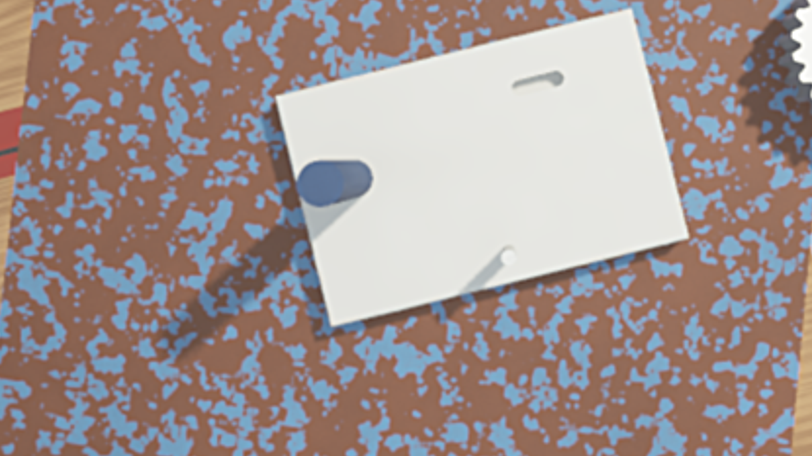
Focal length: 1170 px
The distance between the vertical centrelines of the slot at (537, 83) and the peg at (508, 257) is 5.3 cm.
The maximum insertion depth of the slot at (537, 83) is 0.5 cm.
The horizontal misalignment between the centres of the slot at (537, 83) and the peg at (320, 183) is 6.5 cm.
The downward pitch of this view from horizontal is 84°.
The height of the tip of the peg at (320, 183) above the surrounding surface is 6.4 cm.
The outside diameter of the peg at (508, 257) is 0.4 cm.
